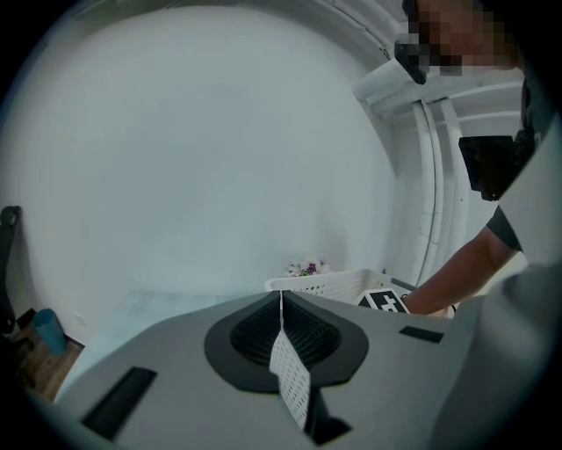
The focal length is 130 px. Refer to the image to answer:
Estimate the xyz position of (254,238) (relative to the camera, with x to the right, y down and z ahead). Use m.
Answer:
(-0.101, 0.045, 0.494)

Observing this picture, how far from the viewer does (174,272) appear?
39.4cm

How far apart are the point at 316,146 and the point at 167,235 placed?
706 millimetres

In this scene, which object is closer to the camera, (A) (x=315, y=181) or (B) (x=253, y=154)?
(B) (x=253, y=154)

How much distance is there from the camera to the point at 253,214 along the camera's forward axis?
0.482m

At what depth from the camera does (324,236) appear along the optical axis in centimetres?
62.1

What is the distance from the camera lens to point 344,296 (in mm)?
342

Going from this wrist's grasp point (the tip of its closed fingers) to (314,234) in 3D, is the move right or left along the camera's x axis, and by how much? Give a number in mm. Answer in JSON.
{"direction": "right", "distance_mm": 148}

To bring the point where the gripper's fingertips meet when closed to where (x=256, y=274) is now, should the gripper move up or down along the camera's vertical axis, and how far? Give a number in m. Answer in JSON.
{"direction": "down", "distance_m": 0.141}

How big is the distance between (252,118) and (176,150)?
1.004 feet

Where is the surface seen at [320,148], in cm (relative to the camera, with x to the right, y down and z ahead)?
(18.2, -36.6, 55.0)

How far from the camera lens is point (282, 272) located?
1.814 ft

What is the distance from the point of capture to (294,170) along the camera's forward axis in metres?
0.519

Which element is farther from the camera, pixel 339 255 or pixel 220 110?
pixel 339 255

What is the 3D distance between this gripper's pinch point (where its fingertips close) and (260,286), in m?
0.469

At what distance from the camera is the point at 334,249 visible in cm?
65.7

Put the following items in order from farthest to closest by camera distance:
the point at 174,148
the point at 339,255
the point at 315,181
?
the point at 339,255, the point at 315,181, the point at 174,148

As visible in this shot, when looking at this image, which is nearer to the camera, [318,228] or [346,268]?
[318,228]

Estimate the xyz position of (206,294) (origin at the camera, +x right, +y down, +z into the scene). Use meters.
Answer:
(-0.291, 0.269, 0.448)

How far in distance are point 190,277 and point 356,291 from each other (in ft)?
1.909

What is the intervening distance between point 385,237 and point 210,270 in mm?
1146

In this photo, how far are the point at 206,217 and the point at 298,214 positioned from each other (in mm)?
353

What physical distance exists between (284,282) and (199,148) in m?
0.498

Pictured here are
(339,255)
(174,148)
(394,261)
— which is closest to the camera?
(174,148)

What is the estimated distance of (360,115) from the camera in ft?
2.083

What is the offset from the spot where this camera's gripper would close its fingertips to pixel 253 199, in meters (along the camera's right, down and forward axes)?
(-0.109, -0.151, 0.364)

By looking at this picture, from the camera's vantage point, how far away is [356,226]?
0.708 metres
